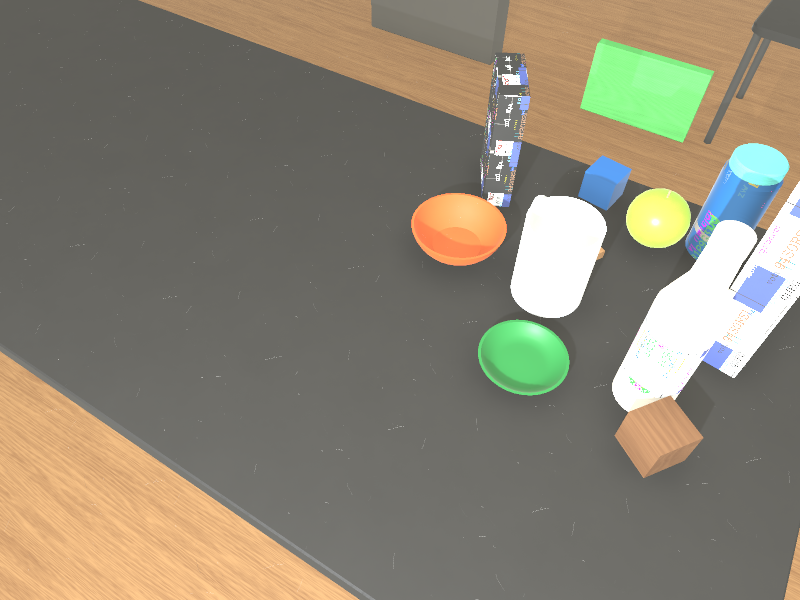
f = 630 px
Input: Does the gap between the lens and the bowl at pixel <458, 228> exceed 60 inches?
Output: No
Input: Is it more than 20 inches from the camera to the cube at pixel <604, 182>?
Output: Yes
Input: How far does the jar at pixel <739, 192> lie from the point of view of this shot?
Output: 26.7 inches
Input: Looking at this photo, what's the depth of point <428, 535>?
Output: 22.0 inches
Input: Is distance camera to point <497, 219> smaller than 23 inches?
Output: No
Input: Determine whether point <143, 96> is positioned farther from the camera than point <509, 138>.
Output: Yes
Input: In this photo, does point <269, 157> lie less than 60 inches from the point the shot was taken from?
Output: Yes
